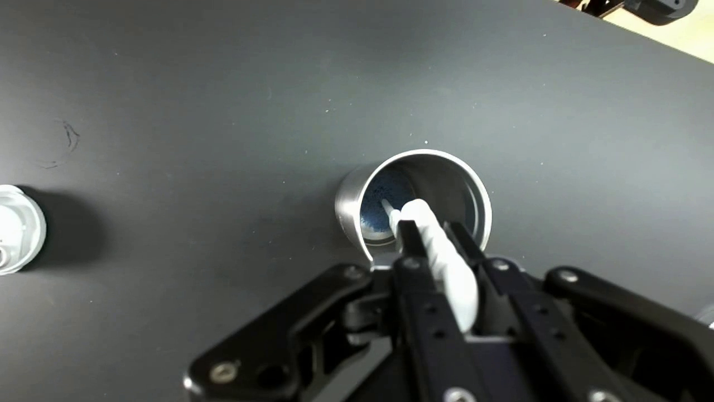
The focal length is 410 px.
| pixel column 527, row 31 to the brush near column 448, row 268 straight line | 450 mm |
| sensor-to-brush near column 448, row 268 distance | 136 mm |
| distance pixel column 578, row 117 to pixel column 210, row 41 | 440 mm |
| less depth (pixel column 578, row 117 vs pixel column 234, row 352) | pixel column 234, row 352 |
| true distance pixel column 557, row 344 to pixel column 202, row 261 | 440 mm |
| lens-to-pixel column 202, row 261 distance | 465 mm |
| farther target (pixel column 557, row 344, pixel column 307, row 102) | pixel column 307, row 102 |
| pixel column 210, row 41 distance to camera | 455 mm |
